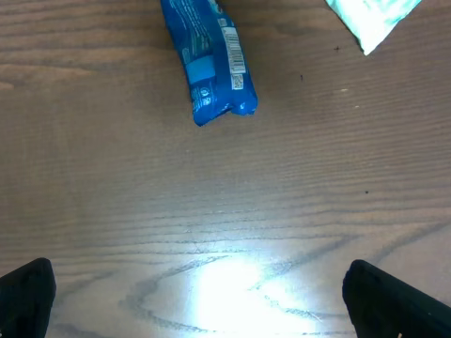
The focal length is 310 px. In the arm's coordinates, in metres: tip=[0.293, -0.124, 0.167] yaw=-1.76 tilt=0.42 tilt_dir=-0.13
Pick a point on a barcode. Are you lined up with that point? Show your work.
Barcode: pixel (230, 37)
Spot straight below the gripper: (201, 200)
Offset right in the image ≈ 0.022 m
Offset up in the image ≈ 0.131 m
Image right, in the arm's axes = (cos(yaw), sin(yaw)) = (cos(-1.76), sin(-1.76)) = (-0.188, -0.982)
Image up, in the arm's axes = (-sin(yaw), cos(yaw)) = (0.982, -0.188)
Move = offset right × image right + offset up × image up = 0.022 × (-0.188, -0.982) + 0.131 × (0.982, -0.188) = (0.125, -0.046) m
Goal = tip + move = (0.293, -0.124) + (0.125, -0.046) = (0.418, -0.170) m
Length of the move = √(0.125² + (-0.046)²) = 0.133 m
Lined up (within 0.02 m)? 0.133 ≥ 0.02, so no
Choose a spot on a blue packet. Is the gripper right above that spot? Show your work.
Blue packet: pixel (201, 28)
Spot straight below the gripper: (201, 200)
Offset right in the image ≈ -0.001 m
Offset up in the image ≈ 0.137 m
Image right, in the arm's axes = (cos(yaw), sin(yaw)) = (cos(-1.76), sin(-1.76)) = (-0.188, -0.982)
Image up, in the arm's axes = (-sin(yaw), cos(yaw)) = (0.982, -0.188)
Move = offset right × image right + offset up × image up = -0.001 × (-0.188, -0.982) + 0.137 × (0.982, -0.188) = (0.135, -0.025) m
Goal = tip + move = (0.293, -0.124) + (0.135, -0.025) = (0.428, -0.149) m
Length of the move = √(0.135² + (-0.025)²) = 0.137 m
Lined up (within 0.02 m)? 0.137 ≥ 0.02, so no
